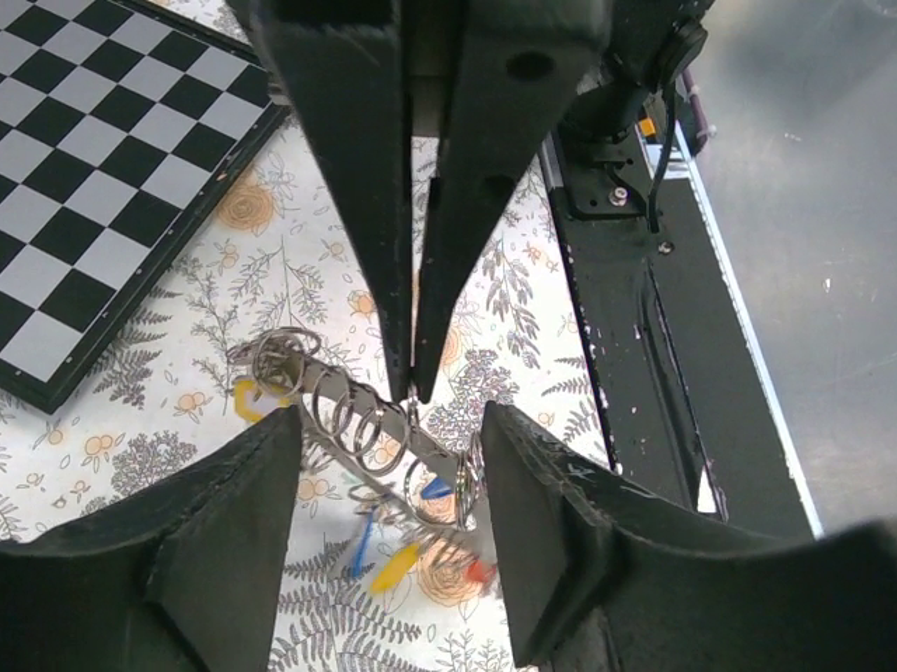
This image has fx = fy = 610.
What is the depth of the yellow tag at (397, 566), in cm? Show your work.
Physical span ≈ 3.6 cm
Edge pixels: (378, 593), (415, 543)
Span in pixels = √((415 - 378)² + (593 - 543)²) = 62 px
Depth = focal length × physical span / span in pixels = 610 × 3.6 / 62 = 35.4 cm
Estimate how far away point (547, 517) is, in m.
0.09
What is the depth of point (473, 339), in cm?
42.1
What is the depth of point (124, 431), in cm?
37.2
